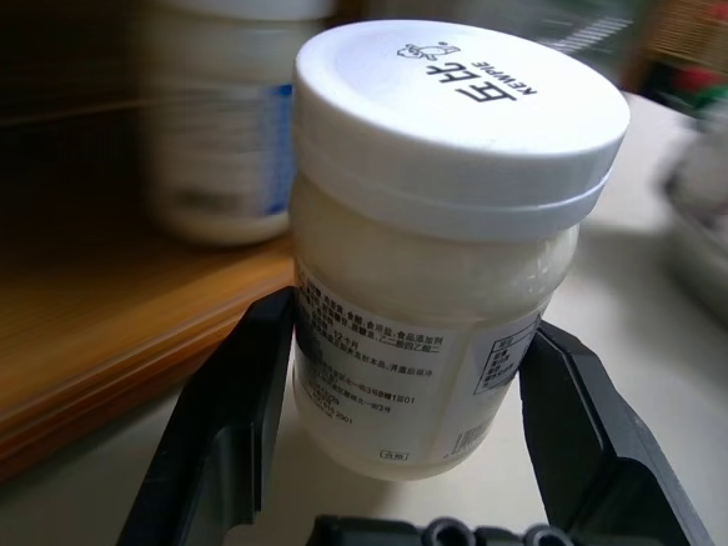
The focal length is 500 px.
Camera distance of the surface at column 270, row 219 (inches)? 6.7 in from the camera.
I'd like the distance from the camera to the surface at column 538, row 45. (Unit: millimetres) That's 94 mm.
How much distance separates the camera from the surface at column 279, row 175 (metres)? It's about 0.160 m away.
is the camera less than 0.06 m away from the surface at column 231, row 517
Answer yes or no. No
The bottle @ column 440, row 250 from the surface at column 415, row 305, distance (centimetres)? 1.0 cm
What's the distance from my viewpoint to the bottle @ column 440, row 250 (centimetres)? Maybe 7.0 cm.
